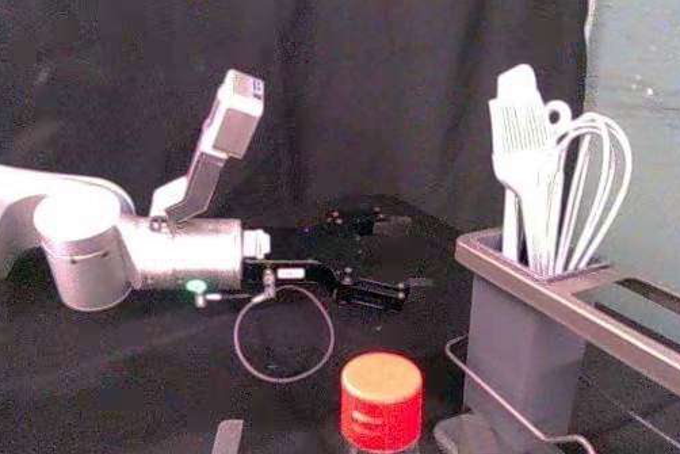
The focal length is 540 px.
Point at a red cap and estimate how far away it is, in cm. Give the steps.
Pixel: (381, 382)
Endpoints: (381, 353), (381, 453)
Size in pixels = 453 - 353 = 100 px
Physical size: about 3.6 cm
Distance = focal length * physical size / size in pixels = 540 * 3.6 / 100 = 19.4 cm
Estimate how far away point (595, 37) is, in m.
0.847
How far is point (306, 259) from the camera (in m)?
0.424
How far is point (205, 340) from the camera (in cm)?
51.3
